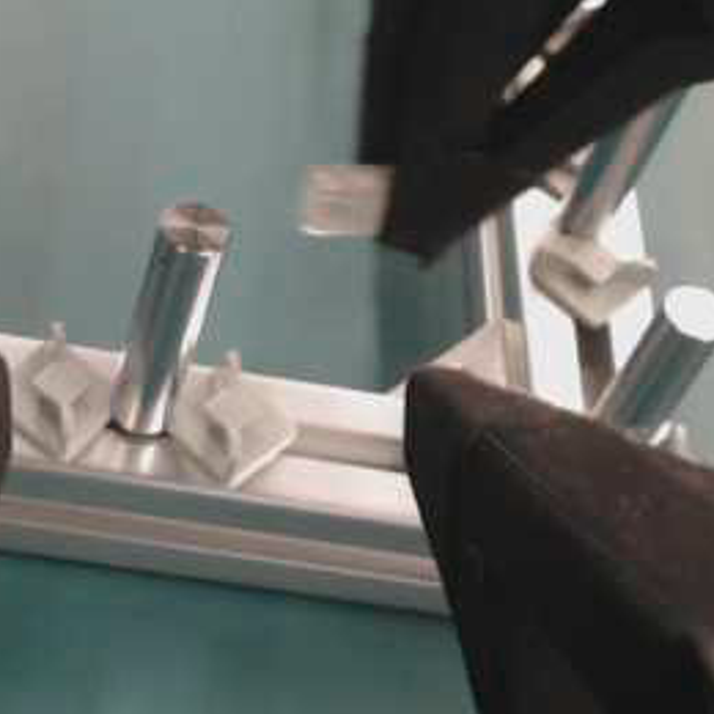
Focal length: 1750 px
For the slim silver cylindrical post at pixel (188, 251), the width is 1.2 centimeters.
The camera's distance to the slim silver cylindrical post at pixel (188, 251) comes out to 28.4 centimeters.
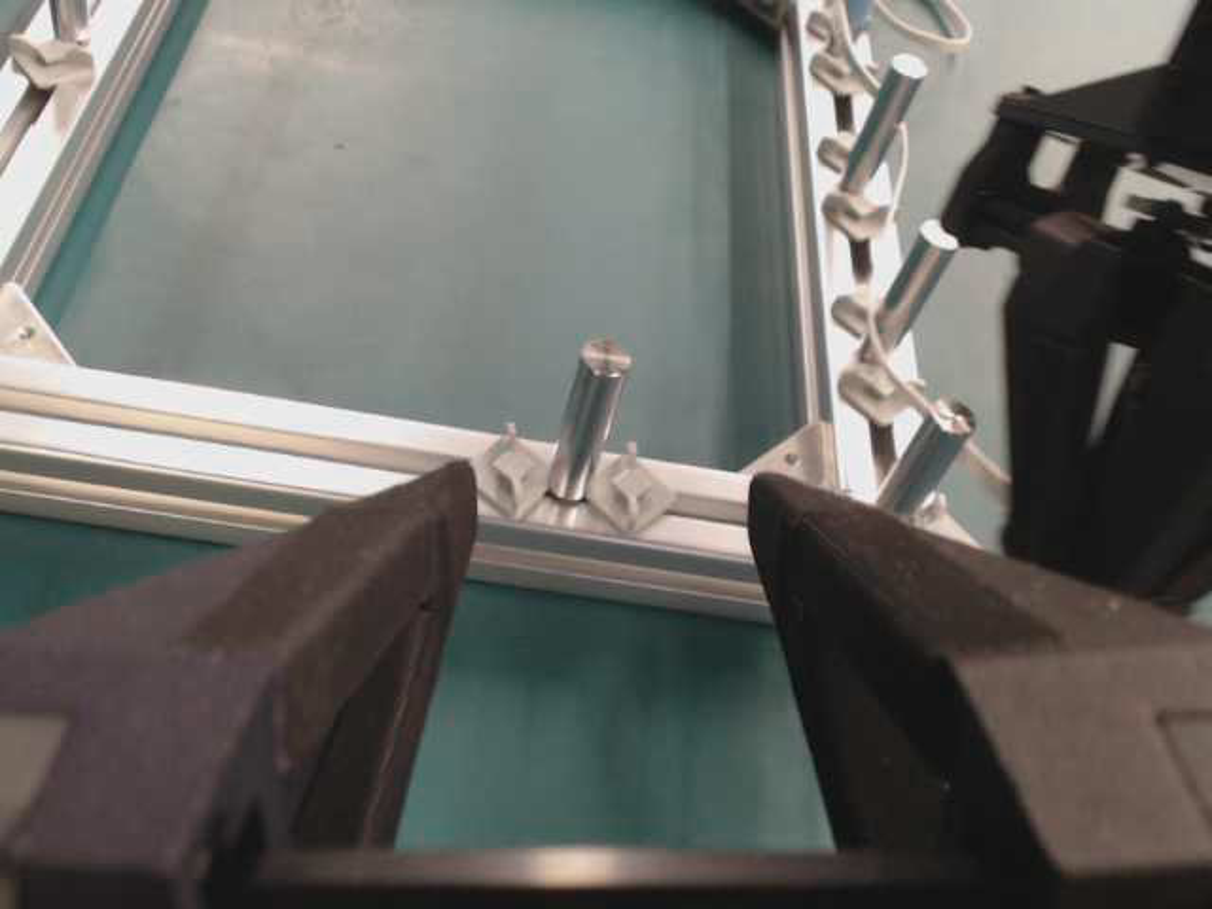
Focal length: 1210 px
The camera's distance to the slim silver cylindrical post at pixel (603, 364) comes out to 28.4 centimeters.
